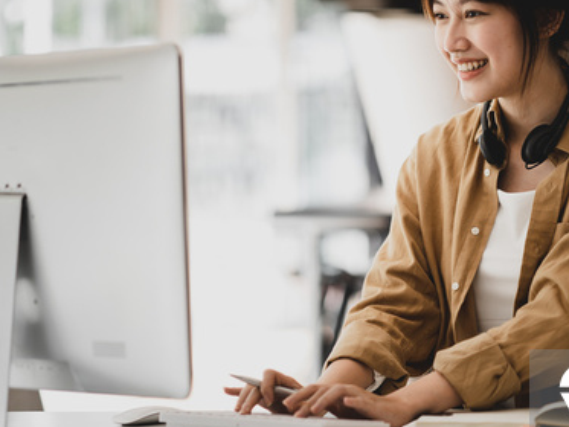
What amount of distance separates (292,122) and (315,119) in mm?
285

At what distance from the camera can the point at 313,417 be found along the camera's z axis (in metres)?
1.67

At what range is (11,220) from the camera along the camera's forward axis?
4.94 ft

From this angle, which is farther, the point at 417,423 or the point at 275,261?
the point at 275,261

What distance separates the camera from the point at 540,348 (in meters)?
1.70

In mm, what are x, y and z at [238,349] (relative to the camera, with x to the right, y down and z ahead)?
(-272, 811, 6768)

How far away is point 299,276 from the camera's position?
8.63 meters

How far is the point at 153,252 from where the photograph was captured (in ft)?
4.71

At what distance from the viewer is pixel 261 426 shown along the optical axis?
1584 mm

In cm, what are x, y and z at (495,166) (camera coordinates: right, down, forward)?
(36, -8, 194)

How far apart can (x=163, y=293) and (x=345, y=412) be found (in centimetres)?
40

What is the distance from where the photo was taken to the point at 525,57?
1865mm

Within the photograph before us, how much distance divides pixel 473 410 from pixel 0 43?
3.94 metres

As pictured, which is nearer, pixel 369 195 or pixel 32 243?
pixel 32 243

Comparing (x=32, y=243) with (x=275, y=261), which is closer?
(x=32, y=243)

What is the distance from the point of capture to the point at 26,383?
1.58m

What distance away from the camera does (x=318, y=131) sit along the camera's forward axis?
926cm

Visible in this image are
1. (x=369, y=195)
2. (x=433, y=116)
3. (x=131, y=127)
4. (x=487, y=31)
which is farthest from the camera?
(x=369, y=195)

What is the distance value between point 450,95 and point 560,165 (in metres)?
5.84

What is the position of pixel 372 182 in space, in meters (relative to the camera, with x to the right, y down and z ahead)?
(0.74, -0.26, 9.52)

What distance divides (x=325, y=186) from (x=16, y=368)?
771cm

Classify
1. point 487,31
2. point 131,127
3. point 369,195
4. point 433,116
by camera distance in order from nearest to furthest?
point 131,127, point 487,31, point 433,116, point 369,195

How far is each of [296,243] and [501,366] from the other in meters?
7.10
